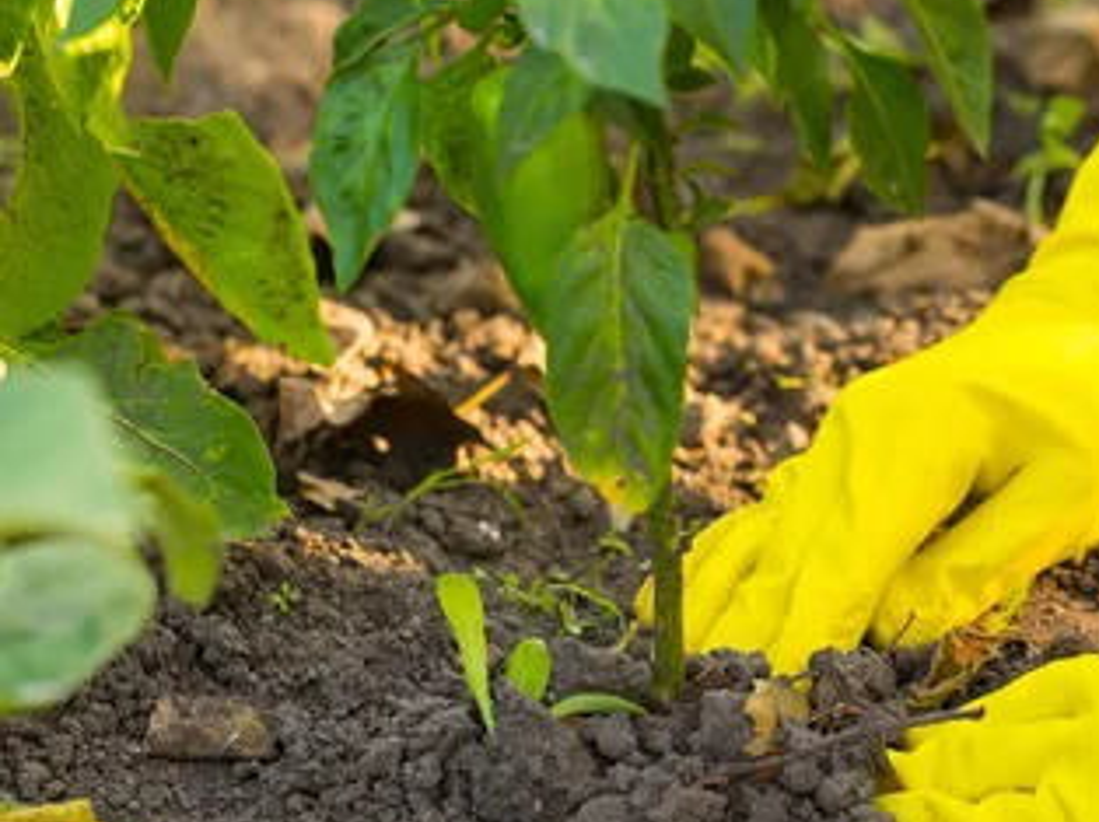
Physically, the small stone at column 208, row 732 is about 0.04 meters in length.
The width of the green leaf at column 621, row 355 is 0.04 meters.
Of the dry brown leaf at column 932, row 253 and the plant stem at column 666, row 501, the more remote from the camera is the dry brown leaf.
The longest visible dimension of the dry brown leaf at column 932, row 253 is 0.09 meters.
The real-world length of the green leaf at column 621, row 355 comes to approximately 0.09 meters.
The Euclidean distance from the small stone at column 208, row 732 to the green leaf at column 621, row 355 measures 0.23 meters.
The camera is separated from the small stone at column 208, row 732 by 1.29 meters.
